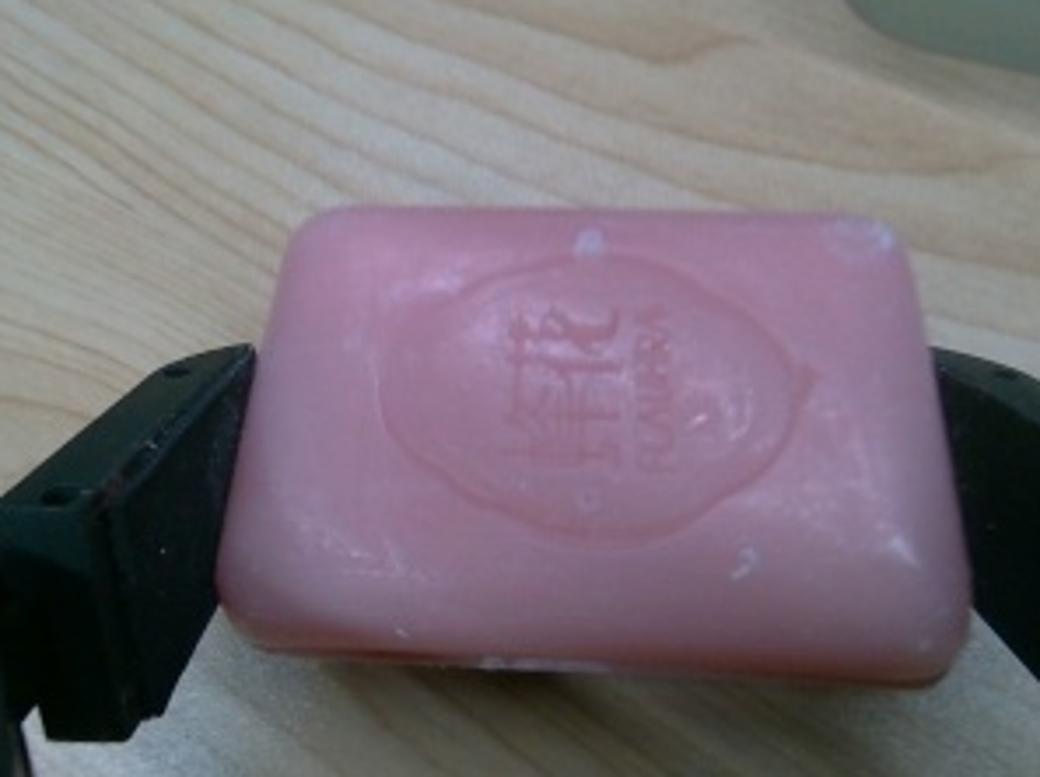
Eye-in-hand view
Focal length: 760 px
How wide does the pink soap bar at (590,446) measure (cm)?
4.6 centimeters
how far away is the pink soap bar at (590,446) from the camera in this shot
(in cm)
7.3 centimeters
From end to end, how long is the pink soap bar at (590,446) (cm)?
7.0 centimeters
